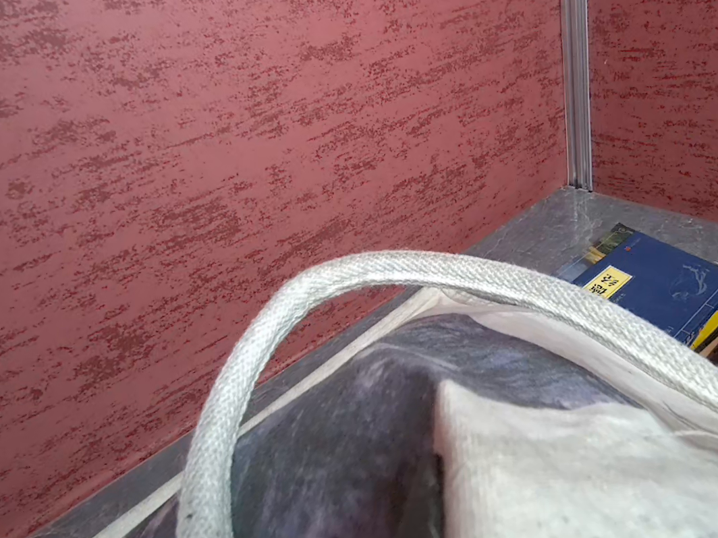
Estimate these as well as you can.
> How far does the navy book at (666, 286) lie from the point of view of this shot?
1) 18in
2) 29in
1)
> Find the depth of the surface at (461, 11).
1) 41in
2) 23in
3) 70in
2)
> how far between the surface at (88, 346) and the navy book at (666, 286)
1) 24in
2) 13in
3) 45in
1)
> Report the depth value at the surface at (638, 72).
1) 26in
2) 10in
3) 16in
1)
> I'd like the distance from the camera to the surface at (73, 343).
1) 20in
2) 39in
1)
